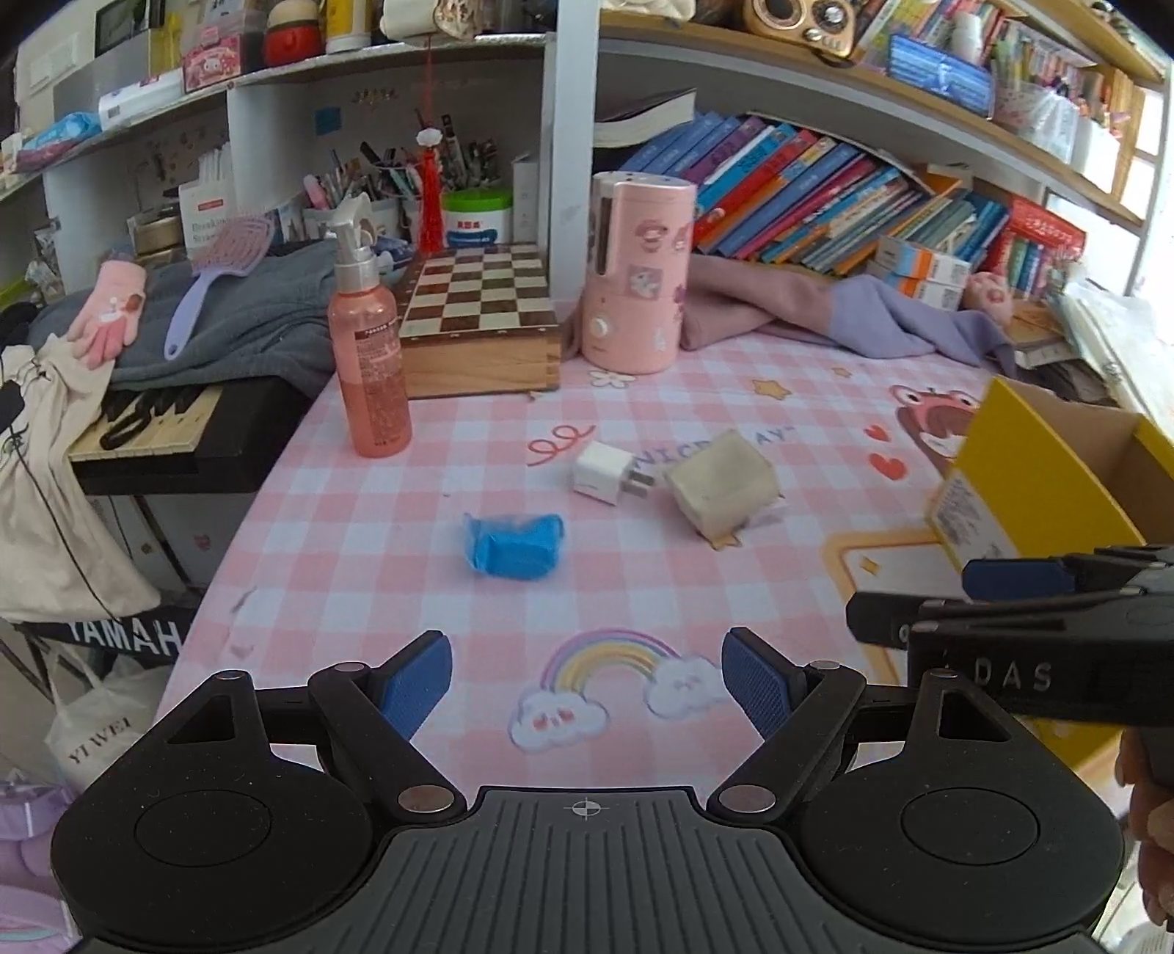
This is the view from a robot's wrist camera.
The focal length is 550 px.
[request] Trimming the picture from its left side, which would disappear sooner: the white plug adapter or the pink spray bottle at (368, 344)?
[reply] the pink spray bottle
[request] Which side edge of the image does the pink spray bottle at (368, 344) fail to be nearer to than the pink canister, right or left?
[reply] right
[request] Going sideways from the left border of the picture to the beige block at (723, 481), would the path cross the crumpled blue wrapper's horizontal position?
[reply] yes
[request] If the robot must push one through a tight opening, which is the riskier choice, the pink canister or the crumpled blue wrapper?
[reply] the pink canister
